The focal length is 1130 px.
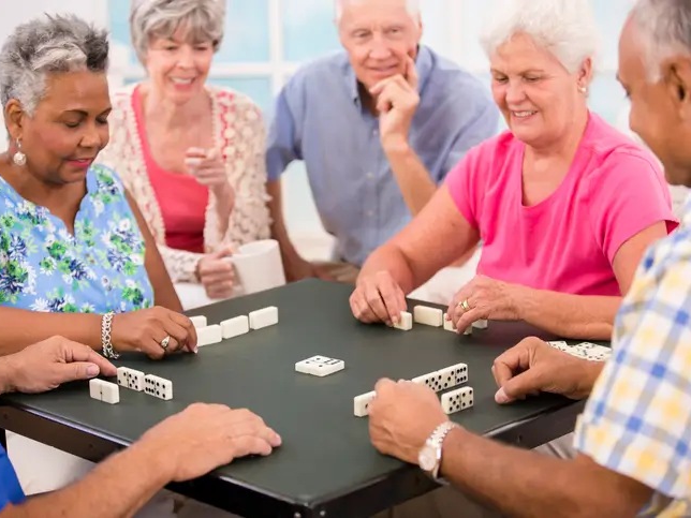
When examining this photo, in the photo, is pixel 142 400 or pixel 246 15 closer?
pixel 142 400

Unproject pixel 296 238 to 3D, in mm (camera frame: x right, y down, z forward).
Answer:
(-231, -96, 5331)

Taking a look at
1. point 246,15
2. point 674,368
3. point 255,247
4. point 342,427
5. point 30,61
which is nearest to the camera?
point 674,368

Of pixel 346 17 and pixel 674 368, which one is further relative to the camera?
pixel 346 17

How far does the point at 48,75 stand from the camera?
2.38 m

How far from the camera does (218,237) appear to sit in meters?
3.62

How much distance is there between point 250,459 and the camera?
1.65 m

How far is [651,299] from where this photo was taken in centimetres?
128

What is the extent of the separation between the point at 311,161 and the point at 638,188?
5.31 ft

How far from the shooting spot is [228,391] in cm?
196

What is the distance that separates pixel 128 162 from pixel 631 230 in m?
1.77

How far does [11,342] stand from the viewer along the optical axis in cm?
221

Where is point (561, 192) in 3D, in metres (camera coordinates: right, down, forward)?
(0.49, -0.15, 2.55)

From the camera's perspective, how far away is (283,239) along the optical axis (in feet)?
12.6

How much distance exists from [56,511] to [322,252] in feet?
12.3

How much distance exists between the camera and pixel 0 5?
4.52 meters

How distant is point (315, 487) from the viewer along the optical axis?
154 cm

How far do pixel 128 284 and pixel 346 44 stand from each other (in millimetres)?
1347

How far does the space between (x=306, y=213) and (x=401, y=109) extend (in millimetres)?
1900

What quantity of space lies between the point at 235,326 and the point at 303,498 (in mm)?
863

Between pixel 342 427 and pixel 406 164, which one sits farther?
pixel 406 164

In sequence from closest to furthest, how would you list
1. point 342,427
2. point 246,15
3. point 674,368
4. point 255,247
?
point 674,368 < point 342,427 < point 255,247 < point 246,15

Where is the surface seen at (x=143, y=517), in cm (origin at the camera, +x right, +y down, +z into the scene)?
(-38, 48, 210)
